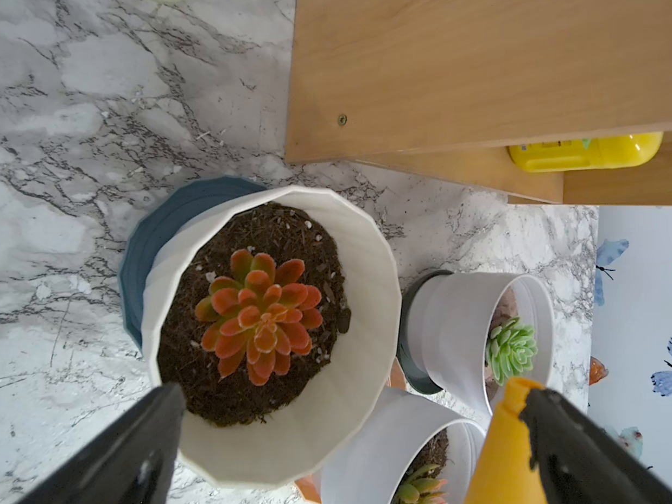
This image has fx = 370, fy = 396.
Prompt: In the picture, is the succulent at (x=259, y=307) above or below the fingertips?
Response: Above.

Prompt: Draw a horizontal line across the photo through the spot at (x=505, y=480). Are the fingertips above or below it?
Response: Above.

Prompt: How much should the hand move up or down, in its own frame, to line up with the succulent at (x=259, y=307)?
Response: Down 1.8 inches.

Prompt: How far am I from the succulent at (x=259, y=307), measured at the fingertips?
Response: 4.2 inches.

